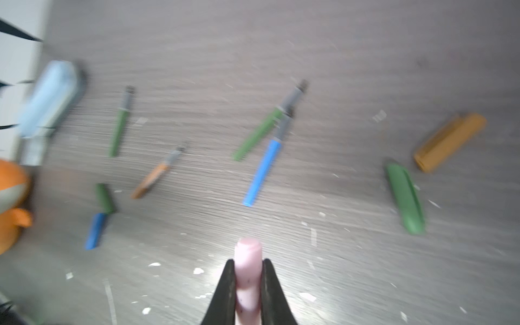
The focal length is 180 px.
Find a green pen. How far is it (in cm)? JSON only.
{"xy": [125, 107], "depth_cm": 32.7}
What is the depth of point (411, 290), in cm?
16.3
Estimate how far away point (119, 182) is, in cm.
31.8
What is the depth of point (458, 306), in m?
0.152
